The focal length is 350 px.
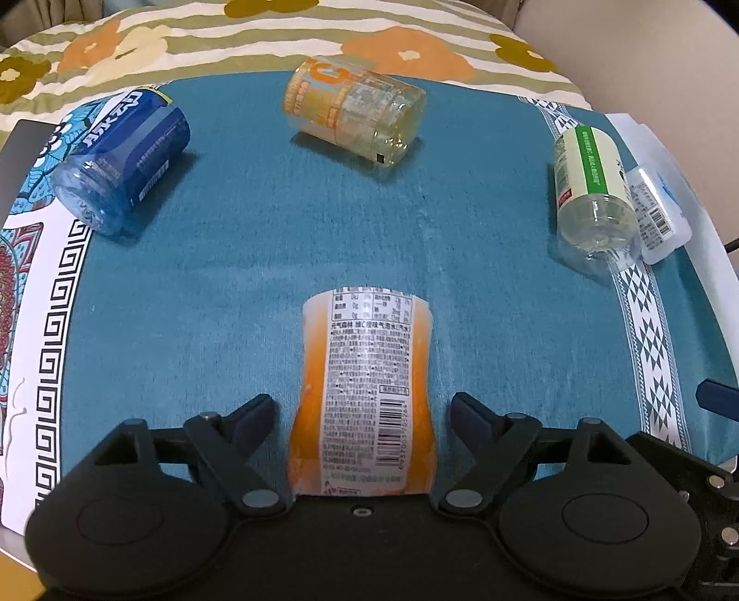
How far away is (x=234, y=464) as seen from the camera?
0.072m

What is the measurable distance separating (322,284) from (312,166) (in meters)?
0.088

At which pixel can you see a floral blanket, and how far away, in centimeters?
(276, 41), 54.1 centimeters

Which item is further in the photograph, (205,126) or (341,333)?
(205,126)

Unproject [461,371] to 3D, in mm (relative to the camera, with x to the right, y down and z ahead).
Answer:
(54, 27, 182)

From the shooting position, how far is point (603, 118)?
311mm

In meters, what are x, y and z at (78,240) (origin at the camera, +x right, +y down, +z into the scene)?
(-0.201, -0.057, 0.176)

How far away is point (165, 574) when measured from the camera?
36 millimetres

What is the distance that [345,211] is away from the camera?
0.670 feet

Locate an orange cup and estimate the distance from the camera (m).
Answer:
(364, 397), 0.117 m

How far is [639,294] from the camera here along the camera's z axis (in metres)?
0.219

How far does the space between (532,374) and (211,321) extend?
186mm

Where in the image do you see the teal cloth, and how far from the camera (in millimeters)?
[276,258], 189 millimeters

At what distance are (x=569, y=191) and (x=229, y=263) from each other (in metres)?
0.222

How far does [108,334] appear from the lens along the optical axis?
162 mm

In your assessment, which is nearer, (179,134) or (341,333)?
(341,333)

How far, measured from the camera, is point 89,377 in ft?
0.500

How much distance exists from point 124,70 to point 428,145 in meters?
0.786

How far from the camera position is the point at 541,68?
60.6 centimetres
